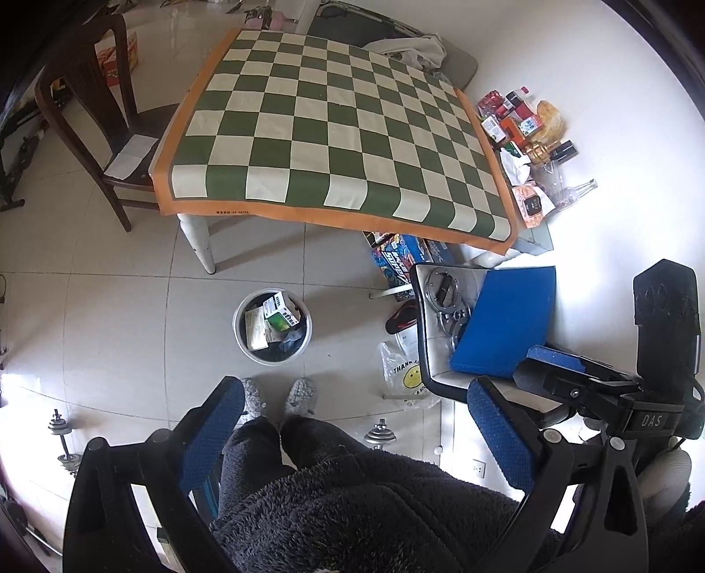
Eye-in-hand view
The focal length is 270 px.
Query: Can you tell how far pixel (285, 255) is from the camera?
Result: about 115.5 cm
Query: Can you tell how far pixel (291, 392) is from the camera?
Result: about 100.2 cm
Query: Estimate the distance between the camera and pixel (517, 178).
Result: about 67.1 cm
